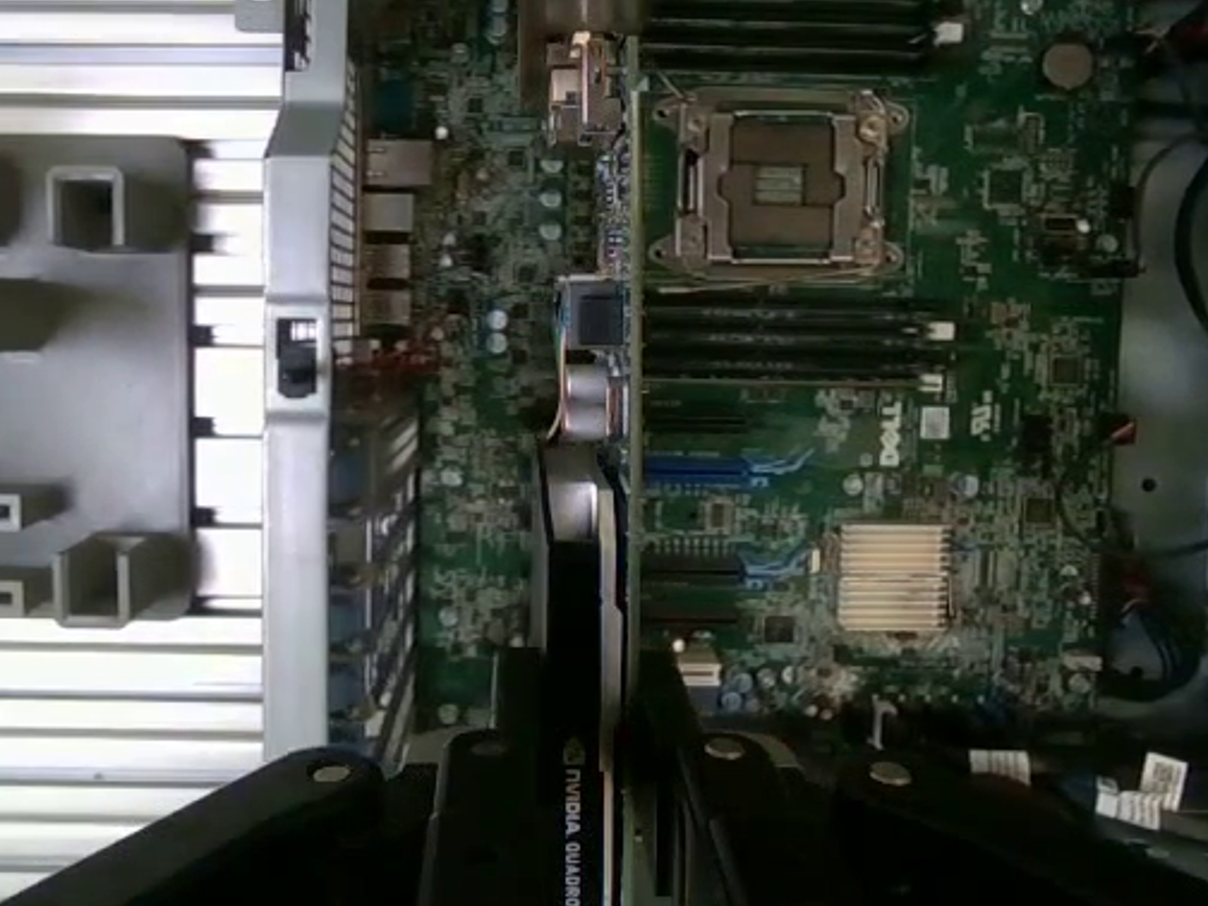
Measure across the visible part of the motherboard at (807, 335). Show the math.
Physical size ≈ 28.7 cm
Endpoints: (413, 343), (1117, 330)
Size in pixels = √((1117 - 413)² + (343 - 330)²) = 704 px
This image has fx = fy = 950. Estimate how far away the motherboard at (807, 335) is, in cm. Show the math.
Depth = focal length · physical size / size in pixels = 950 · 28.7 / 704 = 38.7 cm
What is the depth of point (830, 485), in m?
0.387
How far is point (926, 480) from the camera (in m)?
0.387
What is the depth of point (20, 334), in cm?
38.7
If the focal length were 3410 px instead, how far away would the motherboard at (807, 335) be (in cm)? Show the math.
Depth = focal length · physical size / size in pixels = 3410 · 28.7 / 704 = 139.0 cm
